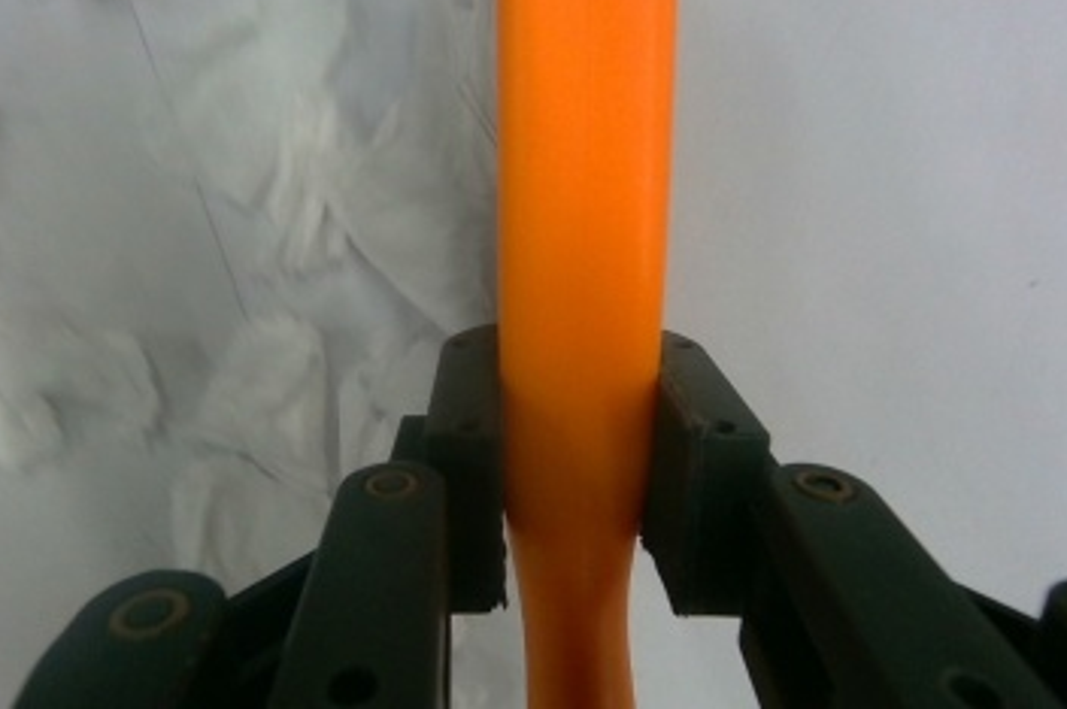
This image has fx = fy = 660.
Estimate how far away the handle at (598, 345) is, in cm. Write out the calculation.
True span ≈ 2.1 cm
Edge pixels: (498, 345), (659, 345)
Span in the image = 659 − 498 = 161 px
Depth = focal length × true span / span in the image = 660 × 2.1 / 161 = 8.6 cm
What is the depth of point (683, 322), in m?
0.17
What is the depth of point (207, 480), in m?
0.15
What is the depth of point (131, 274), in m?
0.15
